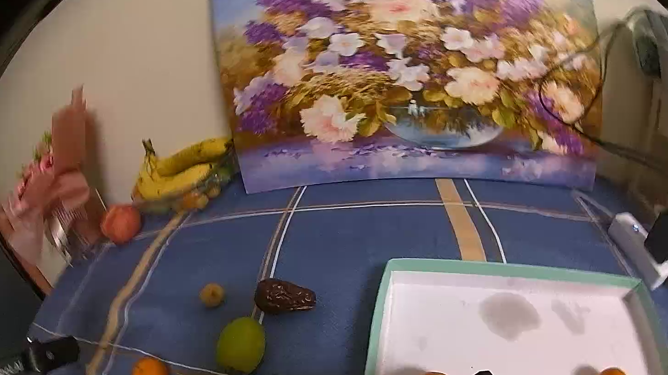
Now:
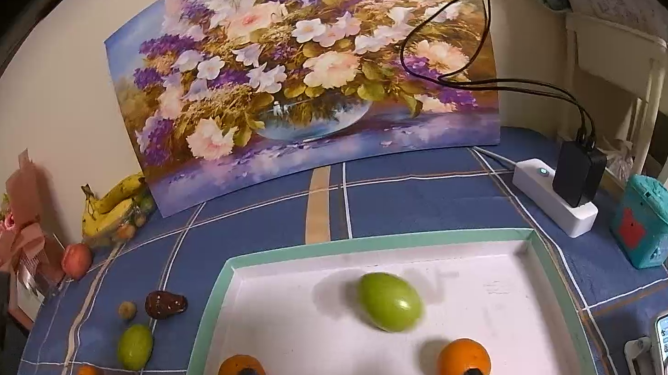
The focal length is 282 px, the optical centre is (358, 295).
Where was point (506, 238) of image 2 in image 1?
[620, 285]
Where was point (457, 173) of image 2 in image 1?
[568, 214]
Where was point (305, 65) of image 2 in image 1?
[449, 73]
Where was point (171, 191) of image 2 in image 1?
[265, 165]
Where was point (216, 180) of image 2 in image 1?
[325, 165]
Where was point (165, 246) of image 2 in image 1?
[262, 227]
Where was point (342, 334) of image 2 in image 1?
[518, 354]
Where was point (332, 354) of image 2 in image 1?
[510, 374]
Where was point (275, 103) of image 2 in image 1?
[412, 101]
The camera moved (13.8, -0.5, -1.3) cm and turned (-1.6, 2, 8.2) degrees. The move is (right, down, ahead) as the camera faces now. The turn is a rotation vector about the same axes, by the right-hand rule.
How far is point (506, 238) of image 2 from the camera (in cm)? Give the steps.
Same point in image 1: (620, 285)
Lens distortion: too large to triangulate
Depth ≈ 22.3 cm
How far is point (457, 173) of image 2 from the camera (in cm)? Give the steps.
Same point in image 1: (568, 214)
Lens distortion: too large to triangulate
Depth ≈ 32.5 cm
